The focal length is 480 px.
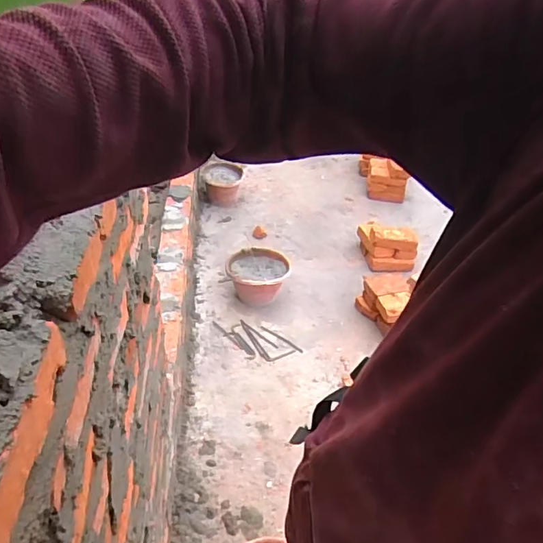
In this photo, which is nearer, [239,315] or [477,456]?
[477,456]

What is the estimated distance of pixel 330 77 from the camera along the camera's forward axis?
26.2 centimetres

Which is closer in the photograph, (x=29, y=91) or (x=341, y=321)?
(x=29, y=91)

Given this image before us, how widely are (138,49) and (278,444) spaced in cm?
142.0

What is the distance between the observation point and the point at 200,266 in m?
2.123

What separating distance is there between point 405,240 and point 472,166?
194.5cm

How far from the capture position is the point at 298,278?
6.971 feet

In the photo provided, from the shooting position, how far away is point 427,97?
254mm

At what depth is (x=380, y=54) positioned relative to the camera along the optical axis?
0.821 feet

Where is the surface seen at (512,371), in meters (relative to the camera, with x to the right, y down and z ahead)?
(0.102, 0.043, 0.204)

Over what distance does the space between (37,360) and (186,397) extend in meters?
1.309

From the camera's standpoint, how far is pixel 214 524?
1.284 m

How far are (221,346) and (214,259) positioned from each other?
0.513 m

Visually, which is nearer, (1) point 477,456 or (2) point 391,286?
(1) point 477,456

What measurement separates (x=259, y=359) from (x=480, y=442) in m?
1.563

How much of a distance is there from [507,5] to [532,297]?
0.128 meters

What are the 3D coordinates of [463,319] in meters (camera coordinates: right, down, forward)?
(0.093, 0.024, 0.234)

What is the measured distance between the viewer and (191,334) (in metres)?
1.783

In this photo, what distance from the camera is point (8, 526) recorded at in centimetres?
28.8

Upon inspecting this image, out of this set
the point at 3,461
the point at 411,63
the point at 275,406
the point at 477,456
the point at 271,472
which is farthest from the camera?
the point at 275,406

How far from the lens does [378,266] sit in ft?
7.007

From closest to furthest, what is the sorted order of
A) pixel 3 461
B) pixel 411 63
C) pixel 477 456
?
pixel 477 456 → pixel 411 63 → pixel 3 461

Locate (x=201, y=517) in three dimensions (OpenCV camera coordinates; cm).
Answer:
(-19.3, 67.3, 129.8)
